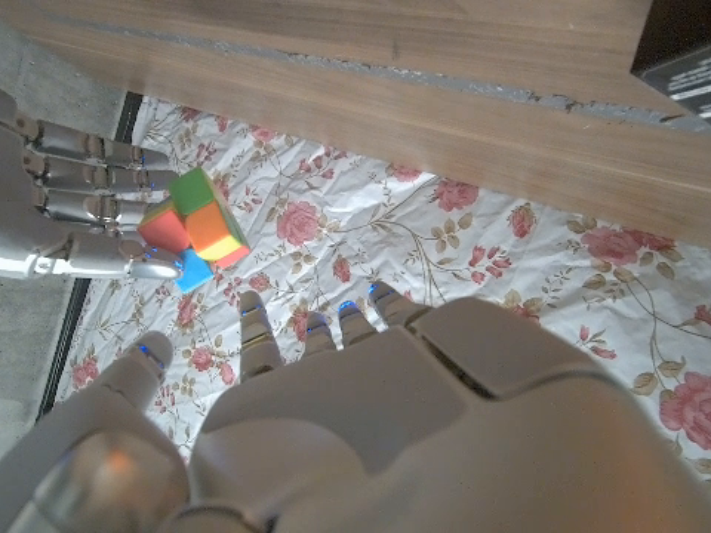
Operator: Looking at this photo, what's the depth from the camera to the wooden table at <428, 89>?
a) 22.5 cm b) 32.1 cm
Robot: b
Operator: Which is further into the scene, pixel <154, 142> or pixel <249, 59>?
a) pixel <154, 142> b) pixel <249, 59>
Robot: a
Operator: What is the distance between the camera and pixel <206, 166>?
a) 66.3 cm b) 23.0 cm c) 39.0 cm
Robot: a
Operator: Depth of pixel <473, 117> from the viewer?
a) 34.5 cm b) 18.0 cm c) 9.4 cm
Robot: a
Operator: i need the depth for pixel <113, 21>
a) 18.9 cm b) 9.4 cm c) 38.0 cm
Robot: c
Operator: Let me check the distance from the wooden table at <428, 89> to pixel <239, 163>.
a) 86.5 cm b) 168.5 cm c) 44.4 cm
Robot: c
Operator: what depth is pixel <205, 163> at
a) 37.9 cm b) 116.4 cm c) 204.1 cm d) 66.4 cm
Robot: d
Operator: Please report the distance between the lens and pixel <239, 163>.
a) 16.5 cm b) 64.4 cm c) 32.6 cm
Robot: b
